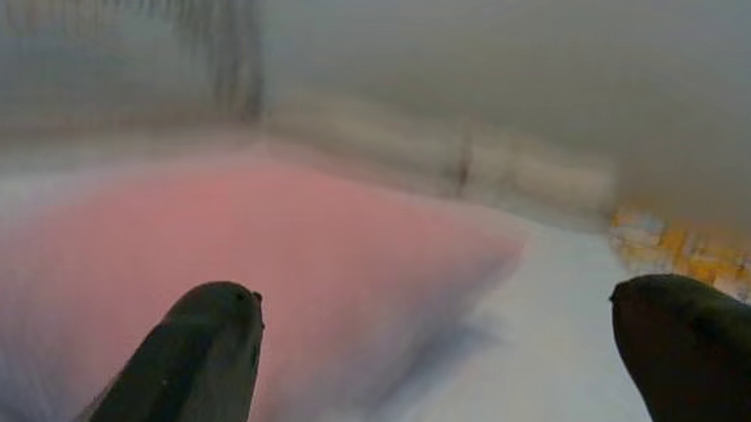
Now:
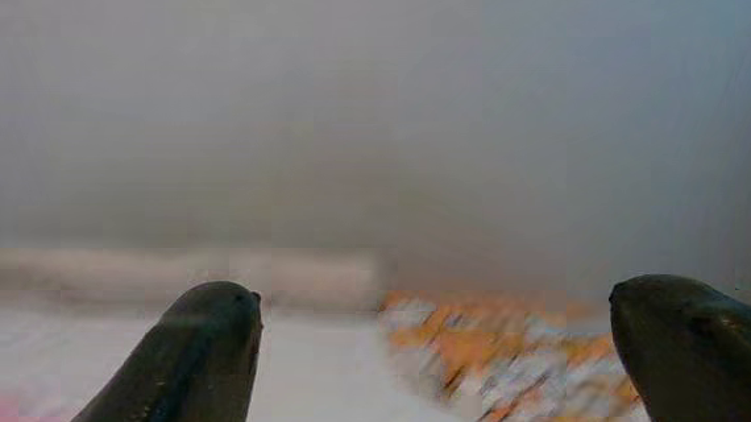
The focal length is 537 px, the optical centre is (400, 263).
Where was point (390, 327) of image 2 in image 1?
[622, 242]
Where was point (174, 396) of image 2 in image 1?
on the gripper
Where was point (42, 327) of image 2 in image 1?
[319, 173]
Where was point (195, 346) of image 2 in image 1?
on the gripper
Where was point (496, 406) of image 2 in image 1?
out of view
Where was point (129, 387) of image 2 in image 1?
on the gripper
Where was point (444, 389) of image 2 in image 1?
hidden
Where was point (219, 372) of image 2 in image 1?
on the gripper
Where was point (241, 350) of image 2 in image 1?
on the gripper
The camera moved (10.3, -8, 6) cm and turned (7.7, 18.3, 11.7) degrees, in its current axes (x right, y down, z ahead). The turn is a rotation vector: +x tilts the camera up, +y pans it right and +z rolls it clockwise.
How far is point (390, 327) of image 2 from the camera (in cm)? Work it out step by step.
In image 1: (622, 242)
Lens distortion: small
Without the rotation = (622, 242) rotated by (-7.7, -18.3, -11.7) degrees = (439, 289)
Disparity in x = 439 − 390 = 49 px
Pixels from centre = 439 − 400 = 39 px
Depth = (focal length × move right − pixels from centre × move ahead) ÷ disparity = (537 × 10.3 − 39 × 6) ÷ 49 = (5531.1 − 234) ÷ 49 = 5297.1 ÷ 49 = 108.1 cm
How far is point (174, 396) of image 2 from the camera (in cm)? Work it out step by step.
In image 1: it moves with the camera, so can't triangulate
Estimated depth ≈ 6.3 cm
